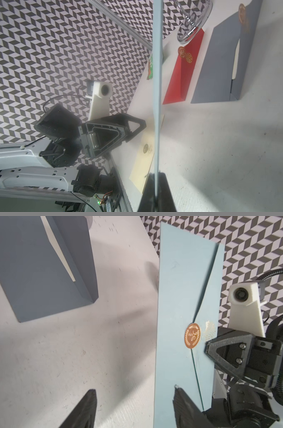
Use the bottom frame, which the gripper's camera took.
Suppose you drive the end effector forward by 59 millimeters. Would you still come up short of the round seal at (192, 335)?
Yes.
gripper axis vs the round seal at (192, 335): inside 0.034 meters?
No.
